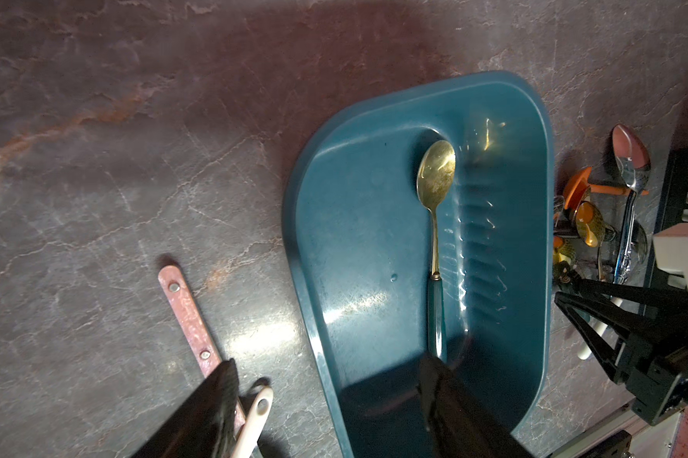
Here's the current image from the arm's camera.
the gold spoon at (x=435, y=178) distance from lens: 20 cm
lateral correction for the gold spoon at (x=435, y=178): Right 8 cm
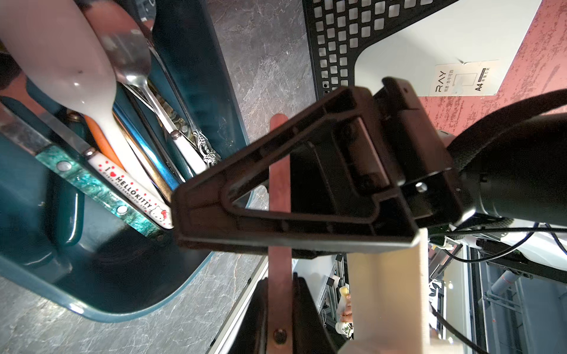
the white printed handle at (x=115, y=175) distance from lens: 15 cm
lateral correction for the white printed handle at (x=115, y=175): Left 12 cm
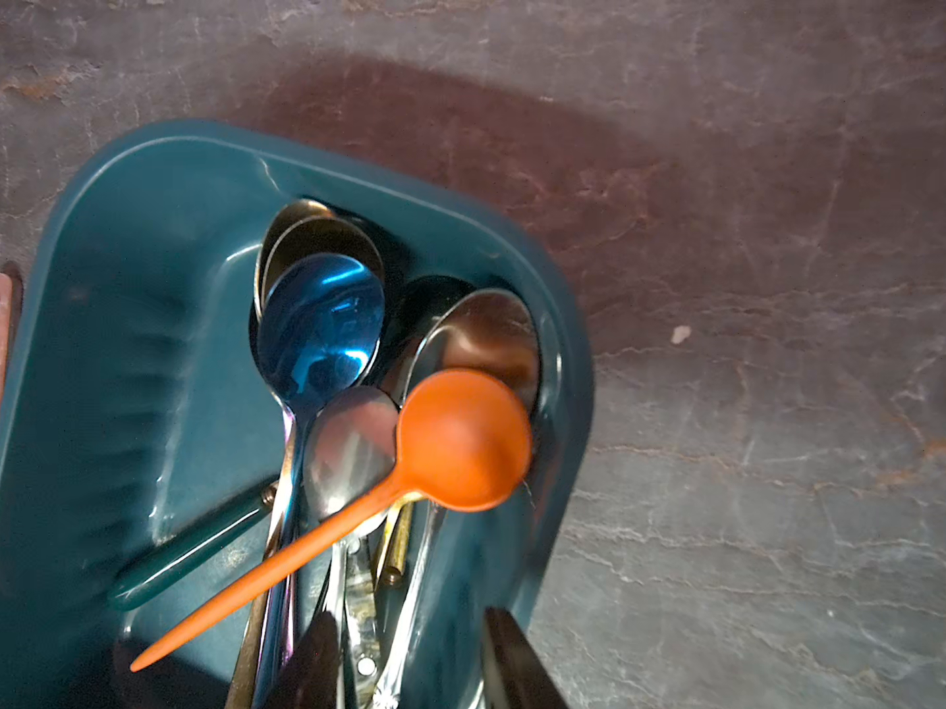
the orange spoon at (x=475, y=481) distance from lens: 11 cm
